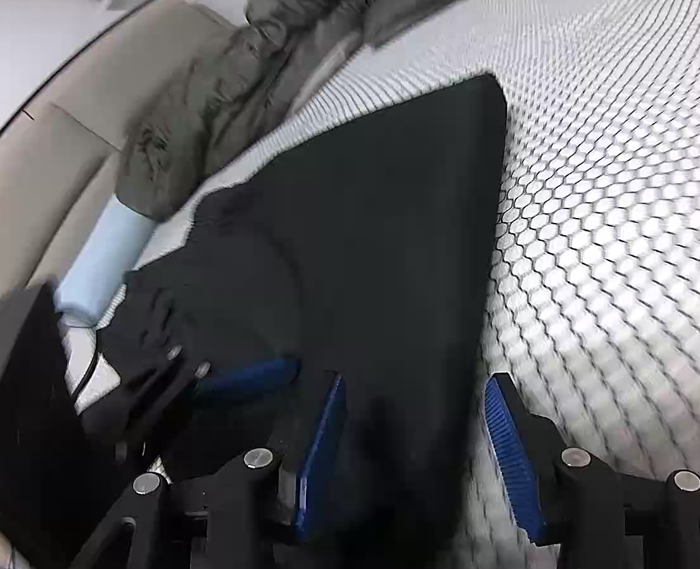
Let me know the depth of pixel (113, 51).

129.2 centimetres

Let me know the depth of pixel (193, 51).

156.5 centimetres

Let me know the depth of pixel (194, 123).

70.4 centimetres

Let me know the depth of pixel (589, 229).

12.5 centimetres

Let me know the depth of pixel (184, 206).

81.2 centimetres

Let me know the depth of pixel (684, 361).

7.8 centimetres

